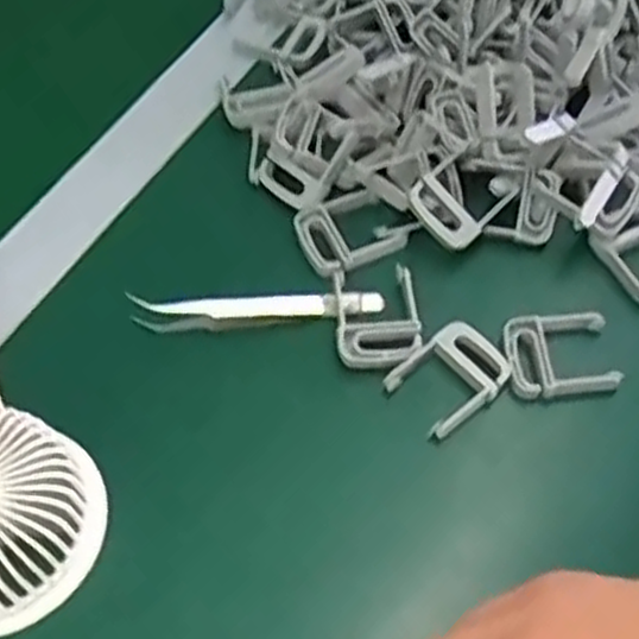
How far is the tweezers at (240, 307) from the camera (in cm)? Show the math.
Opposite edges: (141, 307), (386, 306)
Actual size across the view ≈ 11.3 cm
Apparent size = √((386 − 141)² + (307 − 306)²) = 245 px
Focal length ≈ 910 px
Depth = focal length × actual size / apparent size = 910 × 11.3 / 245 = 42.0 cm
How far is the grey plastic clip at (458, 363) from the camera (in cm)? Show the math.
Opposite edges: (390, 394), (471, 325)
Actual size across the view ≈ 4.8 cm
Apparent size = √((471 − 390)² + (394 − 325)²) = 106 px
Depth = focal length × actual size / apparent size = 910 × 4.8 / 106 = 41.2 cm
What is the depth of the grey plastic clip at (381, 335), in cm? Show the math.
Opposite edges: (396, 265), (395, 366)
Actual size across the view ≈ 4.7 cm
Apparent size = √((396 − 395)² + (366 − 265)²) = 101 px
Depth = focal length × actual size / apparent size = 910 × 4.7 / 101 = 42.3 cm
